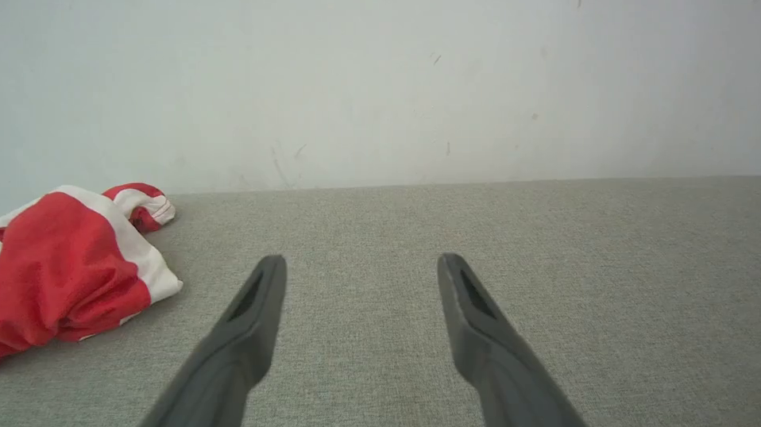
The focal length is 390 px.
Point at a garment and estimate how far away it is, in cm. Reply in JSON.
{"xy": [70, 275], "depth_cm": 25.5}
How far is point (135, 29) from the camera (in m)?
0.497
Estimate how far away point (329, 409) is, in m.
0.231
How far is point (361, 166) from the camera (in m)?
0.624
